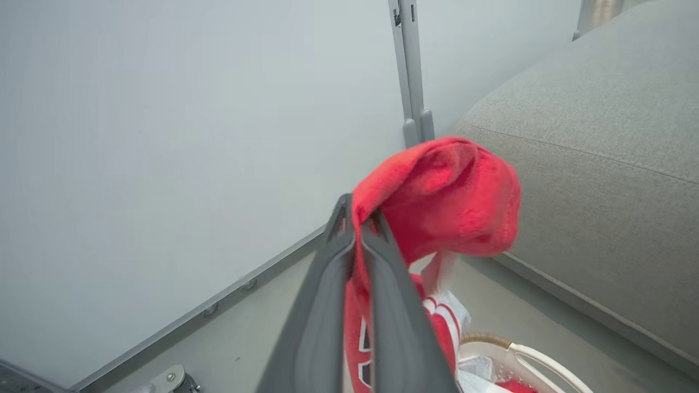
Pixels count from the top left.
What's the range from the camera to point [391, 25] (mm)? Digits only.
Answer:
582
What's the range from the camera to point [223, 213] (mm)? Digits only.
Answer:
541
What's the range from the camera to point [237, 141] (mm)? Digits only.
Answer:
502
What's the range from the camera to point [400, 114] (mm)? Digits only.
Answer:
695
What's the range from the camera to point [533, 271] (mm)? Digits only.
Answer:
449
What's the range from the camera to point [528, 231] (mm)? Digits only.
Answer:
409
